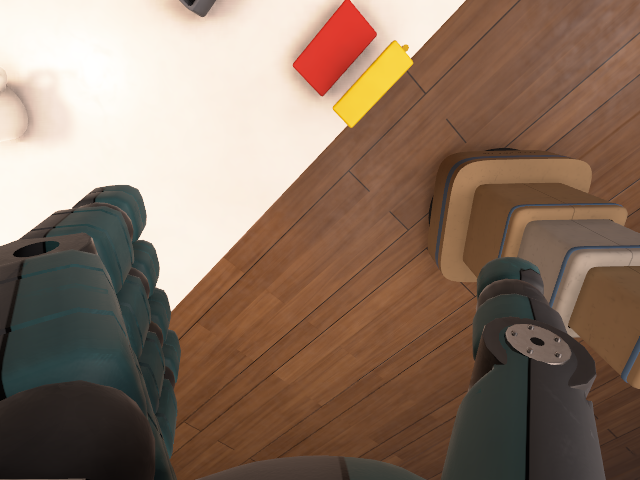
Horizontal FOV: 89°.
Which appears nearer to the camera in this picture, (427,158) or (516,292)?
(516,292)

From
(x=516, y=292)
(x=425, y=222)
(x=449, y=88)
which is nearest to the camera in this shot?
(x=516, y=292)

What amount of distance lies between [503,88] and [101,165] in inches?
52.83

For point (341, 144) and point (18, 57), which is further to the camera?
point (341, 144)

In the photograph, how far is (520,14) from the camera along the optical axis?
3.722 ft

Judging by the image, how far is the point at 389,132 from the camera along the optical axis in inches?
51.18

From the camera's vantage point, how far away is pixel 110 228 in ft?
0.353

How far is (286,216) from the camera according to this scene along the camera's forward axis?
145.1 cm

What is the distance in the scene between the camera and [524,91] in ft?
4.058

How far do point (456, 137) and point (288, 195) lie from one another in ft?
2.374

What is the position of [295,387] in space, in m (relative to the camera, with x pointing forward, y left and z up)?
(1.899, 0.142, -0.857)

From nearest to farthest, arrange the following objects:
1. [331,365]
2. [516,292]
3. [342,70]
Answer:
[516,292]
[342,70]
[331,365]

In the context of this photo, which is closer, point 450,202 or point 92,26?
point 92,26

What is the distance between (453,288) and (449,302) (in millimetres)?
84

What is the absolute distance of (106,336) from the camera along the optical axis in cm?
5.6

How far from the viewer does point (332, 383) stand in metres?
1.885

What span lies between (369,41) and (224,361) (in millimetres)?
1783

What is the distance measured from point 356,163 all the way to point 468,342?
115.4 cm

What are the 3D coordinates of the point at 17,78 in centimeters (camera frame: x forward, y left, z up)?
(44.8, 41.5, 22.1)

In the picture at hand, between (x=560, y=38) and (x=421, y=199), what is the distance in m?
0.729

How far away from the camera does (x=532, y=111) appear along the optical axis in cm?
126.7

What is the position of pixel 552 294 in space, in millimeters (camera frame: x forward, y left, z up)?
(848, -603, -141)

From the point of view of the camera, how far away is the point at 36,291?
0.065 metres
